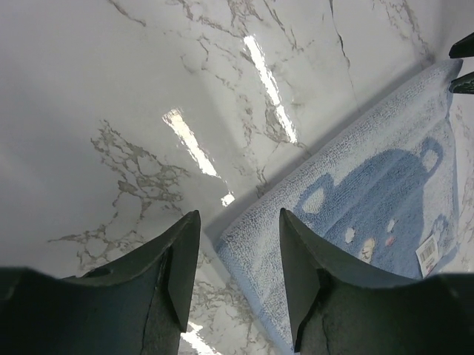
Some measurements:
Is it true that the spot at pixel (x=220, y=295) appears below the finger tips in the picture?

Yes.

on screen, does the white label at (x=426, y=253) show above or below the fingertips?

Below.

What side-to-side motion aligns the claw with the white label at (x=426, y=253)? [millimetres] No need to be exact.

Right: 209 millimeters.

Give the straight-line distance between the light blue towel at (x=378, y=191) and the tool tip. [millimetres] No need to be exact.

141 millimeters.

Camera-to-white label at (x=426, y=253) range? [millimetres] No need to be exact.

321 millimeters.

